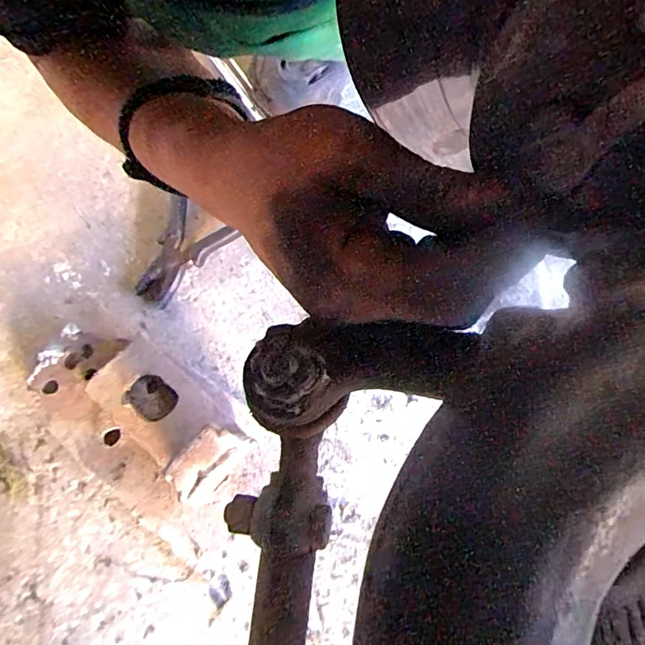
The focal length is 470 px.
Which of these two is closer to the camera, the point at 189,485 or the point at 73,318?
the point at 189,485

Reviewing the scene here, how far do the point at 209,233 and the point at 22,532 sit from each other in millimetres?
329

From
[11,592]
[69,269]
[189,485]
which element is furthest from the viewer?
[69,269]

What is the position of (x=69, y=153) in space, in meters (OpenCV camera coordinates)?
(-0.295, -0.197, 0.544)

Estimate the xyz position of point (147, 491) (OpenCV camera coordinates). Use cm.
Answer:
(-16.2, 15.5, 43.7)

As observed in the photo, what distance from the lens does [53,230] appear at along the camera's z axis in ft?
1.707

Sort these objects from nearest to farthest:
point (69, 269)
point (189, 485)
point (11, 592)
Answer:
1. point (189, 485)
2. point (11, 592)
3. point (69, 269)

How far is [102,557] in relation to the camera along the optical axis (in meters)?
0.438

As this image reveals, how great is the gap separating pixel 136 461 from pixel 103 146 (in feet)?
1.166

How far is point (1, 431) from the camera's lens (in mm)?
460

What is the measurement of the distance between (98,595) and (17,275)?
13.20 inches

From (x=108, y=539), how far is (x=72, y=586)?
4.5 cm

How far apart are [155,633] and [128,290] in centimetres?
32.3

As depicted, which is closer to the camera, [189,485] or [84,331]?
[189,485]

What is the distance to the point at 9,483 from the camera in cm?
45.3

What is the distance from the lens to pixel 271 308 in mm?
486

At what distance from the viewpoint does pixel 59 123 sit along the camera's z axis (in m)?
0.553

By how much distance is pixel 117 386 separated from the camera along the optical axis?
45.4 cm

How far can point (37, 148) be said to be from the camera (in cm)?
54.6

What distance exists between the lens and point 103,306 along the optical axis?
0.496 meters

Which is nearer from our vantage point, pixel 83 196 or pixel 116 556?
pixel 116 556

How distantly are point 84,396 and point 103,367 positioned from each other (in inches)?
1.30

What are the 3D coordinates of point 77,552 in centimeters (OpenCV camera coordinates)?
(-22.6, 21.0, 43.9)
